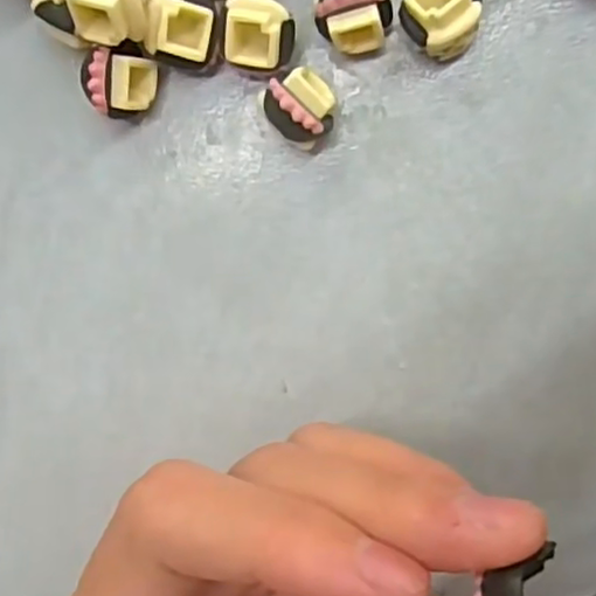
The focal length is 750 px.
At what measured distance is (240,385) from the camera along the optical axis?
0.183 m

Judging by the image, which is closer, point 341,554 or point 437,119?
point 341,554

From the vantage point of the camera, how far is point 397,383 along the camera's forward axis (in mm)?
178

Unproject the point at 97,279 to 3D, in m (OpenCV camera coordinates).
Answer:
(-0.048, -0.004, 0.186)

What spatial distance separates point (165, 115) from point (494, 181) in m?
0.077

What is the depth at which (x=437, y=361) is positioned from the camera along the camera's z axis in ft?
0.580

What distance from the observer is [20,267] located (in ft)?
0.618

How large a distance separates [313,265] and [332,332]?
1.6 cm

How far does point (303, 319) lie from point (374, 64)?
2.39 inches

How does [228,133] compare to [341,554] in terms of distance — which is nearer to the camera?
[341,554]

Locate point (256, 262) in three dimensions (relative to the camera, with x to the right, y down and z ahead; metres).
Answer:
(-0.010, -0.008, 0.181)

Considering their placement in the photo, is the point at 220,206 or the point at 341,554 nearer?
the point at 341,554

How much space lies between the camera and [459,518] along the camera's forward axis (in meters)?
0.106

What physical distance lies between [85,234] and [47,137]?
0.078 feet

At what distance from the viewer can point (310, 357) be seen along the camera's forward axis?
0.180m

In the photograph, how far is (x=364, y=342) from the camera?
178 mm

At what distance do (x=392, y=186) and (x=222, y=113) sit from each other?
42mm

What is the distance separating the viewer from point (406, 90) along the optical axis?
0.171 metres

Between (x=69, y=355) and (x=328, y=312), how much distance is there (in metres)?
0.064

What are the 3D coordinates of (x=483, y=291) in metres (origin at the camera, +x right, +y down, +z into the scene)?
(0.043, -0.002, 0.174)

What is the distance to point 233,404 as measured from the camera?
7.23 inches
